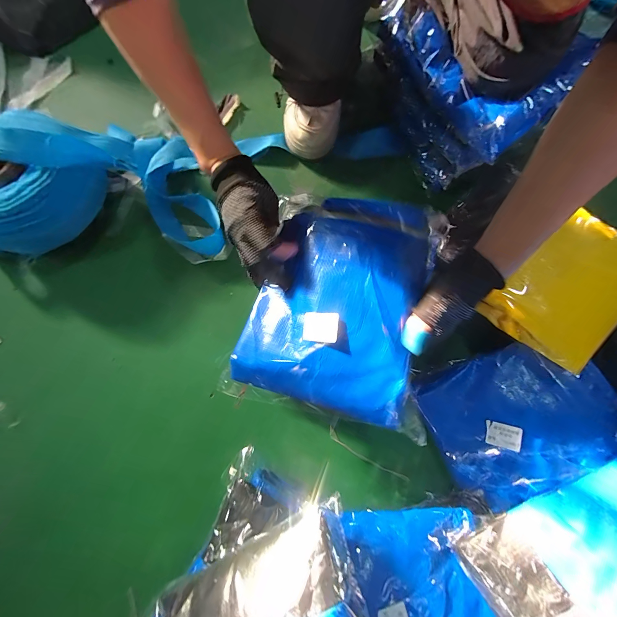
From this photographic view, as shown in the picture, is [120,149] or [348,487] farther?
[120,149]

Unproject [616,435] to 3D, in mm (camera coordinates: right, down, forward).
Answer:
(350, 144, 332)

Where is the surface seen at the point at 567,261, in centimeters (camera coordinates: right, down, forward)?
(33.8, -6.2, 38.0)

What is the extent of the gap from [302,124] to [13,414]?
0.66 m

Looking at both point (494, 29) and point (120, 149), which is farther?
point (120, 149)

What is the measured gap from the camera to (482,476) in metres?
0.40

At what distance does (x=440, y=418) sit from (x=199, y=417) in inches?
14.44

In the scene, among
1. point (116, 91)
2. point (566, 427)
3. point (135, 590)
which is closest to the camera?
point (566, 427)

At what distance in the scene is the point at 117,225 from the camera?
1.652 ft

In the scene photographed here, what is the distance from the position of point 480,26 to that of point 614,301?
0.38 m

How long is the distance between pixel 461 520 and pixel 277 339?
12.31 inches

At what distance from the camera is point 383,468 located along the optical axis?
44.3 centimetres

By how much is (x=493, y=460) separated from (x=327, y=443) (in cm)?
22.9

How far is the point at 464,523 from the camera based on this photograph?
352mm

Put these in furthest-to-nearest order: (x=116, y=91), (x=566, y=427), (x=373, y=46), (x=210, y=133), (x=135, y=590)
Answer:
1. (x=116, y=91)
2. (x=373, y=46)
3. (x=135, y=590)
4. (x=566, y=427)
5. (x=210, y=133)

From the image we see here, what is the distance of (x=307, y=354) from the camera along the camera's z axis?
32.2cm

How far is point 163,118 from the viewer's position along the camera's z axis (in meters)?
0.53

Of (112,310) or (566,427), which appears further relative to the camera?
(112,310)

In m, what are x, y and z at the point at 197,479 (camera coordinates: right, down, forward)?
(-0.167, 0.256, 0.437)

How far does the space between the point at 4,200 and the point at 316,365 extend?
0.48m

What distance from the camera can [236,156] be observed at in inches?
12.91

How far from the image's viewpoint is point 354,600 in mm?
257

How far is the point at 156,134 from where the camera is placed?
544 mm
